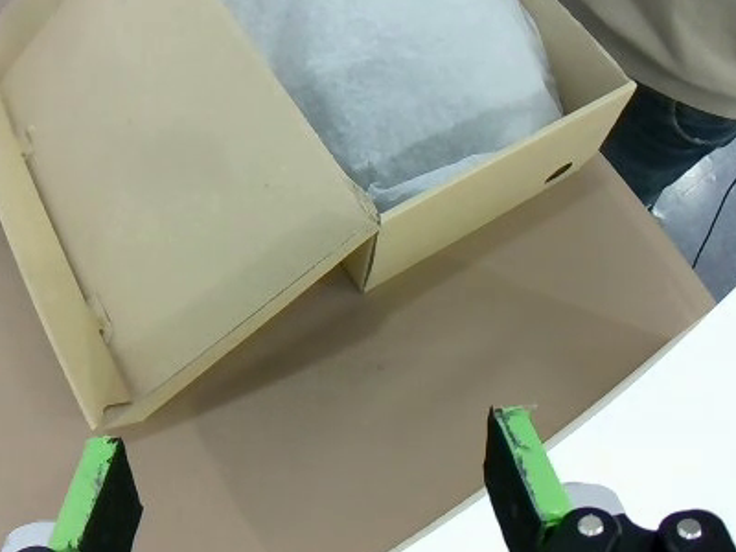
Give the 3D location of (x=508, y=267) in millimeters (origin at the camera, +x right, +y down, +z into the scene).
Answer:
(99, -6, 462)

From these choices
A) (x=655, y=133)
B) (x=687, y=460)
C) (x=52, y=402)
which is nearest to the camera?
(x=687, y=460)

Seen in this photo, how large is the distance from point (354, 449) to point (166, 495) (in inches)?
4.93

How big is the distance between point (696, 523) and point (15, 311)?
495 millimetres

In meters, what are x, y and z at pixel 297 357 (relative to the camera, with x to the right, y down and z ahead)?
(-0.047, 0.055, 0.446)

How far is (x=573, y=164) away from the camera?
472mm

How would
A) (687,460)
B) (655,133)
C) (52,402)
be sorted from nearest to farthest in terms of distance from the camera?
(687,460) < (52,402) < (655,133)

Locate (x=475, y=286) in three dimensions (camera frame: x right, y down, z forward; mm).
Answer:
(74, 7, 457)

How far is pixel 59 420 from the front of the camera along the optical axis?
0.43m

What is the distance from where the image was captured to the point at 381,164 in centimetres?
43.2

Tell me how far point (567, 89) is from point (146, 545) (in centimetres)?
42.6

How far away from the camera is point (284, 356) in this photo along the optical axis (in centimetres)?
44.7

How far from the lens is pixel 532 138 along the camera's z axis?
0.38 m

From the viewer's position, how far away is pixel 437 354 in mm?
436

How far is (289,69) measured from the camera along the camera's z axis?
435 millimetres

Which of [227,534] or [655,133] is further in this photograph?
[655,133]

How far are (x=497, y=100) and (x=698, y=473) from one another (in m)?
0.27

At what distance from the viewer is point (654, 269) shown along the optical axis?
45.9 cm

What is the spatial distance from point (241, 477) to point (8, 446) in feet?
0.58

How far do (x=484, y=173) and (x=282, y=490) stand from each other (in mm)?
228

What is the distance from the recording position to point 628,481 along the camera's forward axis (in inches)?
13.23

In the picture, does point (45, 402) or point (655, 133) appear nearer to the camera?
point (45, 402)
